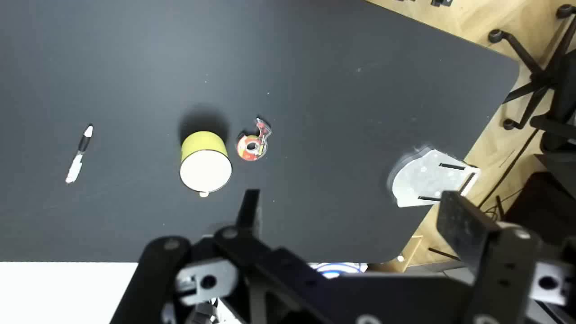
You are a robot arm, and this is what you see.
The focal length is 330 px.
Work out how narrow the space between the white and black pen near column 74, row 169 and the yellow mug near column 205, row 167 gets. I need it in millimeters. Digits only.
152
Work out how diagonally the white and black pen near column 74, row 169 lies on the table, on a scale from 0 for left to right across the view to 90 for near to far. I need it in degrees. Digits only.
57
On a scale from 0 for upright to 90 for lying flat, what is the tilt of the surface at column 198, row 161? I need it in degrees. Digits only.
85
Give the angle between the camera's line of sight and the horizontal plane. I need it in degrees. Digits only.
52
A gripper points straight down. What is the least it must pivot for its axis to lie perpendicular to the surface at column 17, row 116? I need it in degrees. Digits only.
0
